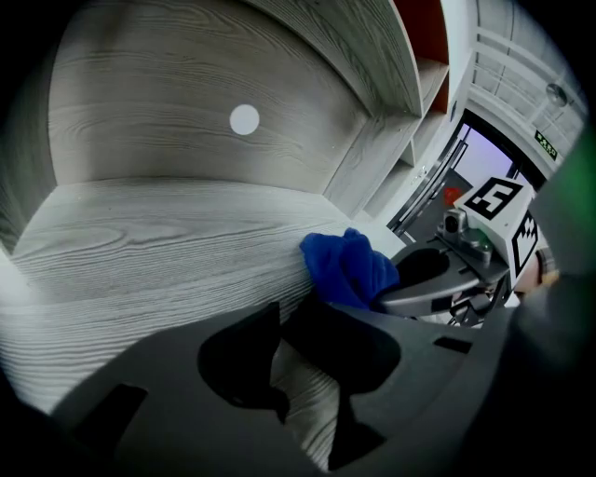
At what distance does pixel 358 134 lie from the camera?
322 mm

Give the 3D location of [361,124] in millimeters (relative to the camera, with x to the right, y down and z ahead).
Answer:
(178, -312, 301)

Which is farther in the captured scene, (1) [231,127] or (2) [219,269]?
(1) [231,127]

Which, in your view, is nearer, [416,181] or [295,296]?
[295,296]

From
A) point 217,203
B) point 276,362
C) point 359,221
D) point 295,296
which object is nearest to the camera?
point 276,362

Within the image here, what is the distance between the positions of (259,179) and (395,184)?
0.524 meters

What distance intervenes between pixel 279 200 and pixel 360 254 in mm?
198

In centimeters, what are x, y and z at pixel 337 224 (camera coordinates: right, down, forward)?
(9.2, -3.3, 30.8)

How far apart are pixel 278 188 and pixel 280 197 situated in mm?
51

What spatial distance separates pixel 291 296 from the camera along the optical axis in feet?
0.399

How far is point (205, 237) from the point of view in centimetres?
12.6

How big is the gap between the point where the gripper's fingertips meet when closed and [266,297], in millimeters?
33

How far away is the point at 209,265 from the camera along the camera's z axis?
0.350 ft

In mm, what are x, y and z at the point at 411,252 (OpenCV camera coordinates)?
(135, 16, 139)

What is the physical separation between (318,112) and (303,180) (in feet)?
0.537

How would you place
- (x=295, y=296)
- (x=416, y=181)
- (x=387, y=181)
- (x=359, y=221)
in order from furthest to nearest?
(x=416, y=181), (x=387, y=181), (x=359, y=221), (x=295, y=296)

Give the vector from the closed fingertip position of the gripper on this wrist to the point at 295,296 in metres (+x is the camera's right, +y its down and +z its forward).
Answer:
(-0.009, 0.000, 0.014)

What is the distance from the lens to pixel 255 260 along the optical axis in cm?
13.5

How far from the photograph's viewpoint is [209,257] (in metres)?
0.113

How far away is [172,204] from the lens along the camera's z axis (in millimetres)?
134

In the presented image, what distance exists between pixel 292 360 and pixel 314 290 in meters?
0.066

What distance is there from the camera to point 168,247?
9.8 centimetres

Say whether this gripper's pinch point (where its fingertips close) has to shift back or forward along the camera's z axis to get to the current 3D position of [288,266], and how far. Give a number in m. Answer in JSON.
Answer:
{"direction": "forward", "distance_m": 0.037}

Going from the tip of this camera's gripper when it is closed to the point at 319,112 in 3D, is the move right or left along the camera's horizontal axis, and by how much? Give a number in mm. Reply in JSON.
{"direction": "right", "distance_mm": 40}

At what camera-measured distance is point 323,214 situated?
0.314 m

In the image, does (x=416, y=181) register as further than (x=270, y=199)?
Yes

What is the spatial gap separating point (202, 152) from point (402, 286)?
0.311 metres
